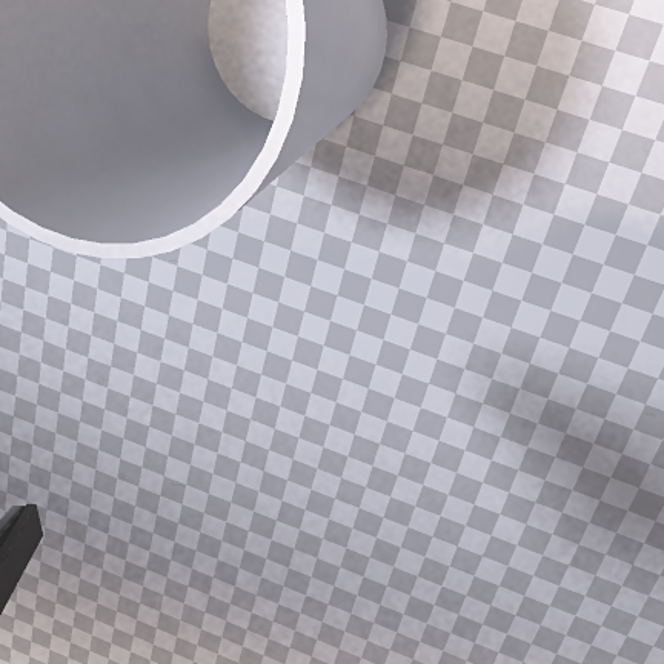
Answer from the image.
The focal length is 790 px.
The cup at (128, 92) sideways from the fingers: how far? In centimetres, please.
6.6 cm left

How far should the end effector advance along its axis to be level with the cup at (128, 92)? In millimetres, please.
Around 115 mm

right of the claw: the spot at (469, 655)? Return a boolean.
True

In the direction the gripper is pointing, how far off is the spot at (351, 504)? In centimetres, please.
Around 13.0 cm

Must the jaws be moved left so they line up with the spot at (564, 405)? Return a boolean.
False

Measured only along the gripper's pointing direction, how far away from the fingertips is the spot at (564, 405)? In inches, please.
Around 4.8 in

